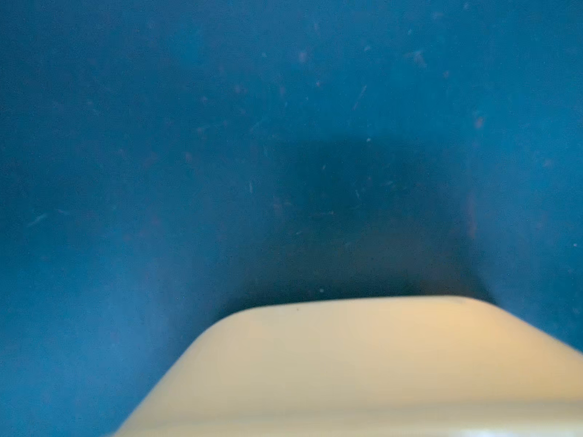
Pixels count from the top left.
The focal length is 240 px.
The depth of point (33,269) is 0.107 m.
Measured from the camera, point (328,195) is 0.091 m away.
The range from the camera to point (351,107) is 0.086 m.
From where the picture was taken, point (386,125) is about 0.086 m away.
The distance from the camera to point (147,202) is 0.098 m.
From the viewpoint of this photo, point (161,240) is 0.100 m away.
